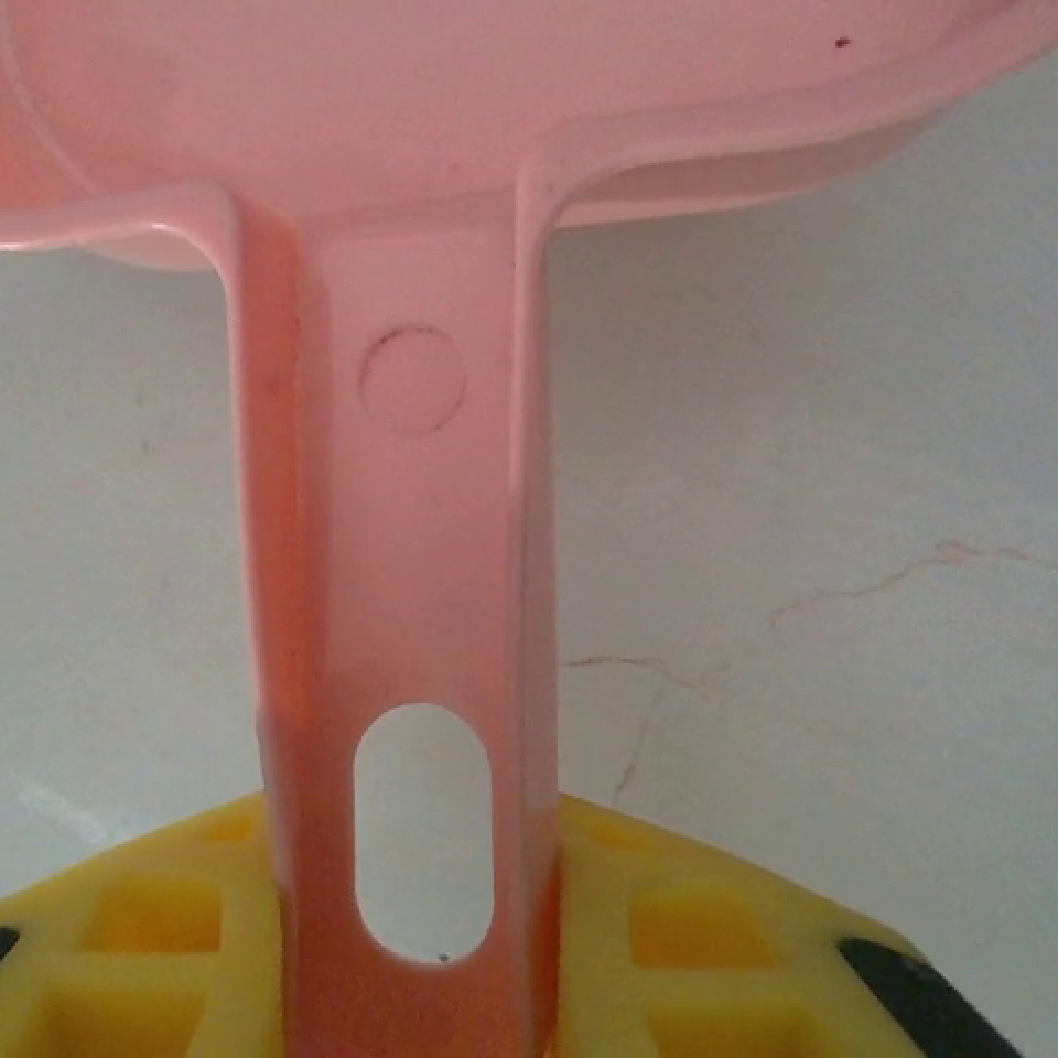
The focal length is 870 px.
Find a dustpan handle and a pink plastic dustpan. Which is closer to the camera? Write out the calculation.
Dustpan handle: at (389, 347), depth: about 7.3 cm
Pink plastic dustpan: at (369, 159), depth: about 10.8 cm
Comparison: 7.3 < 10.8
Closer: dustpan handle
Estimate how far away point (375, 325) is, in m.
0.07
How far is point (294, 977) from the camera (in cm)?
7.4
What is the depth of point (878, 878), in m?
0.14
